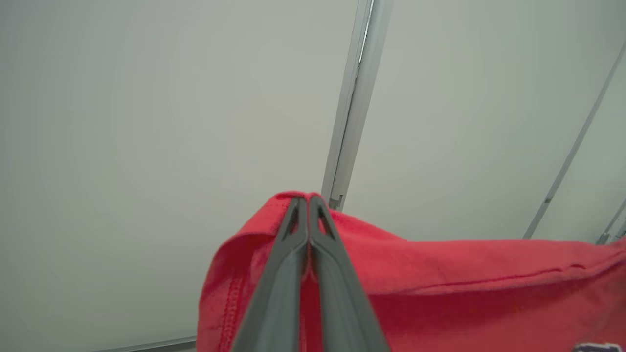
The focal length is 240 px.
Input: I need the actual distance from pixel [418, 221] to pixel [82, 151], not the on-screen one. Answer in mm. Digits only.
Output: 850
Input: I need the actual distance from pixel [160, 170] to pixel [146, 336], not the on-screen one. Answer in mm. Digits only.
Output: 443
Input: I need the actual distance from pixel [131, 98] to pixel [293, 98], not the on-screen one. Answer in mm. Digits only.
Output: 281
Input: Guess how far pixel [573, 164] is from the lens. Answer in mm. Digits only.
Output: 875
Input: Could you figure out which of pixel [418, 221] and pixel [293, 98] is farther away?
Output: pixel [418, 221]
